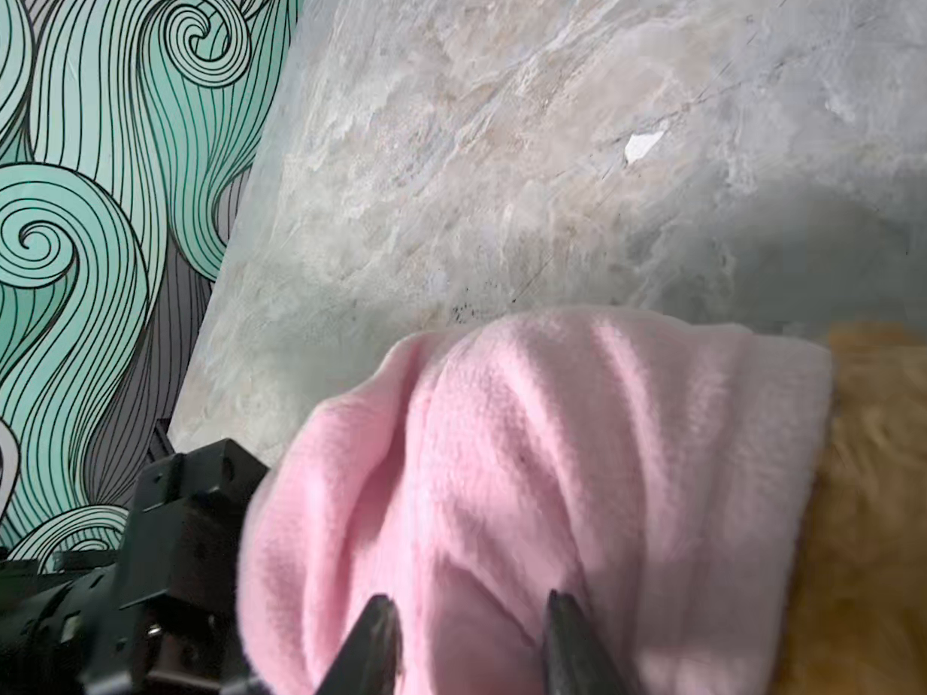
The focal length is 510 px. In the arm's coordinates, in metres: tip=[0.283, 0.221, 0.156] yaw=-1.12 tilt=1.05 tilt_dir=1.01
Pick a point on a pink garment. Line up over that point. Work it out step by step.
Pink garment: at (583, 450)
Going straight down, the gripper lands at: (478, 619)
Offset right in the image ≈ 0.023 m
Offset up in the image ≈ 0.028 m
Image right, in the arm's axes = (cos(yaw), sin(yaw)) = (cos(-1.12), sin(-1.12)) = (0.436, -0.900)
Image up, in the arm's axes = (-sin(yaw), cos(yaw)) = (0.900, 0.436)
Move = offset right × image right + offset up × image up = 0.023 × (0.436, -0.900) + 0.028 × (0.900, 0.436) = (0.035, -0.008) m
New position = tip + move = (0.283, 0.221) + (0.035, -0.008) = (0.318, 0.213) m
Length of the move = √(0.035² + (-0.008)²) = 0.036 m
Lined up already (within 0.02 m)? 0.036 ≥ 0.02, so no
